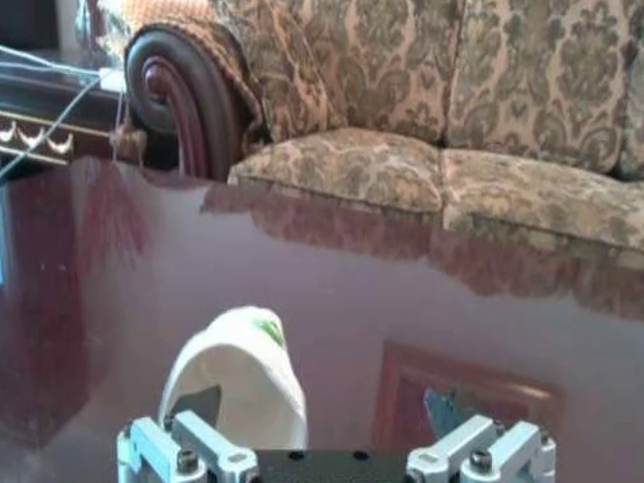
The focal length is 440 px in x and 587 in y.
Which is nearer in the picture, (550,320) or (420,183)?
(550,320)

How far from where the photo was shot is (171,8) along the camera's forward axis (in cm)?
157.8

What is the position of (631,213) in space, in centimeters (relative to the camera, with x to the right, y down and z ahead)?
(70.6, -4.7, 104.2)

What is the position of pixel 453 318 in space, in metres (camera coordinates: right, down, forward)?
(0.141, 0.062, 0.479)

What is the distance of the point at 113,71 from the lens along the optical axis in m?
1.39

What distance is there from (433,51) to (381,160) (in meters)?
0.59

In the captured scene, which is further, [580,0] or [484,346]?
[580,0]

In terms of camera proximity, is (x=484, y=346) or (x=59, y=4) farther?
(x=59, y=4)

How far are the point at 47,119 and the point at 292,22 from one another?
2.672 ft

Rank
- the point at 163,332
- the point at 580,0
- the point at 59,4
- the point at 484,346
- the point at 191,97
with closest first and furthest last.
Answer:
the point at 163,332 < the point at 484,346 < the point at 191,97 < the point at 580,0 < the point at 59,4

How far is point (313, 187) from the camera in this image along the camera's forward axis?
1.08 meters

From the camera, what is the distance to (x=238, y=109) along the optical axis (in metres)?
1.18

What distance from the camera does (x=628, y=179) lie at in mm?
1463

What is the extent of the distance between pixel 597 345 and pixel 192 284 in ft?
1.42

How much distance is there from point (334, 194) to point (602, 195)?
0.70 meters

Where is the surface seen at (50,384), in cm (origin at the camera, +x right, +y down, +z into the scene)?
(-20.5, 8.1, 31.4)

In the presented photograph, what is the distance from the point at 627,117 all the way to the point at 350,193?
3.355ft

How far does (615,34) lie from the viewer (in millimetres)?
1471

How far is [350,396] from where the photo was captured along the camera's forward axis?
353 mm

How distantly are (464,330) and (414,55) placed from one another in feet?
4.10

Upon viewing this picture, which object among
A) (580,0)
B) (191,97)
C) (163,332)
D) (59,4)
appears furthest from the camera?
(59,4)

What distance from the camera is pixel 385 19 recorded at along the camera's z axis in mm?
1572

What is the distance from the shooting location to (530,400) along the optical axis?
1.253ft
